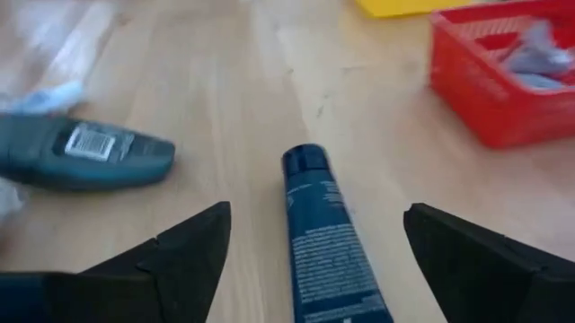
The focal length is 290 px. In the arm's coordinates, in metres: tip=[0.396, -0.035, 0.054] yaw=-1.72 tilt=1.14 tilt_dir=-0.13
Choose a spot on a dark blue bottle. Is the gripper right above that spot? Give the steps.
Dark blue bottle: pixel (338, 297)
Going straight down, the gripper lands at: (313, 261)
Gap right in the picture ≈ 0.009 m
Gap up in the picture ≈ -0.016 m
Picture right, in the arm's axes = (cos(yaw), sin(yaw)) = (cos(-1.72), sin(-1.72)) = (-0.149, -0.989)
Picture up, in the arm's axes = (-sin(yaw), cos(yaw)) = (0.989, -0.149)
Move = gap right × picture right + gap up × picture up = 0.009 × (-0.149, -0.989) + (-0.016) × (0.989, -0.149) = (-0.017, -0.007) m
Goal = tip + move = (0.396, -0.035) + (-0.017, -0.007) = (0.379, -0.042) m
Length of the move = √((-0.017)² + (-0.007)²) = 0.018 m
Lined up (within 0.02 m)? 0.018 < 0.02, so yes
